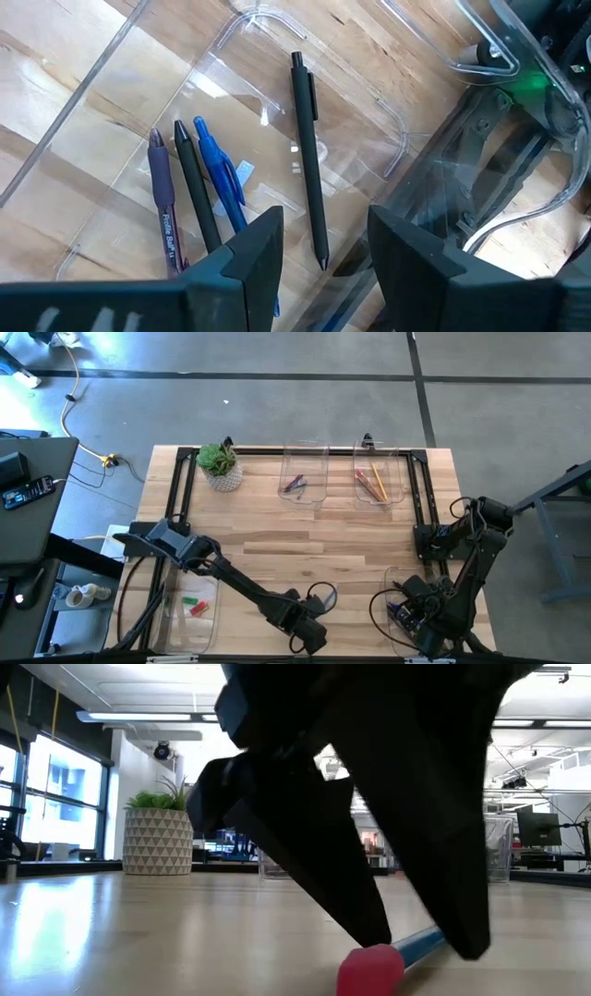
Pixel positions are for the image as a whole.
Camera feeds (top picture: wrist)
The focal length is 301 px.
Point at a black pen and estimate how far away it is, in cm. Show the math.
Pixel: (308, 158)
Edge pixels: (299, 52), (325, 269)
Apparent size = √((325 - 299)² + (269 - 52)²) = 219 px
Actual size ≈ 14.9 cm
Distance from the camera = focal length · actual size / apparent size = 301 · 14.9 / 219 = 20.5 cm
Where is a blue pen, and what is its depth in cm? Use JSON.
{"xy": [217, 175], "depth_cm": 18.4}
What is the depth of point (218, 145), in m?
0.191
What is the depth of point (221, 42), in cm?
18.2
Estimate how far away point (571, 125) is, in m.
0.211
